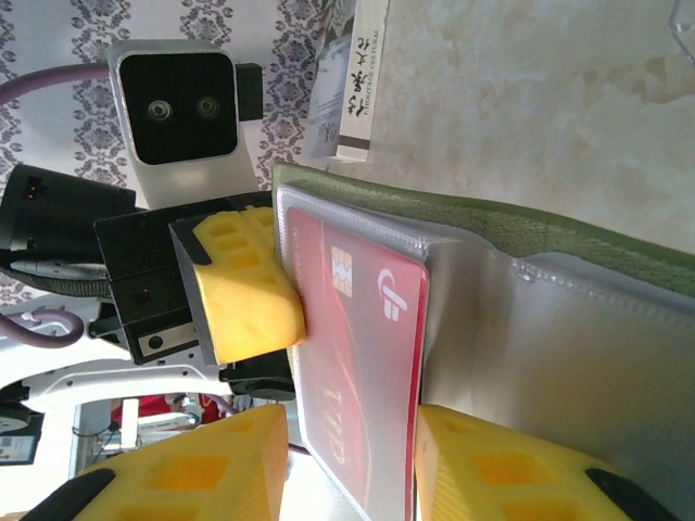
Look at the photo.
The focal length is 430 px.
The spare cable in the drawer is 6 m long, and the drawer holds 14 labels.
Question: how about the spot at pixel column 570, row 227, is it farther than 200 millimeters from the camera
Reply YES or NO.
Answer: NO

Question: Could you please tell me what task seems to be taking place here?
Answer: A robot seems to be handling a bank card in the clear sleeve of a card holder, either inserting it or taking it out.

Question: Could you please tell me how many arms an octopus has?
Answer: Eight arms.

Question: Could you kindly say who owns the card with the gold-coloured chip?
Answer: Sorry, the photo can't show that.

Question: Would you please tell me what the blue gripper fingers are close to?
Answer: The gripper fingers are actually yellow rather than blue, and they are close to a card in a clear sleeve.

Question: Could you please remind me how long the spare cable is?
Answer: The spare cable is 6 m long.

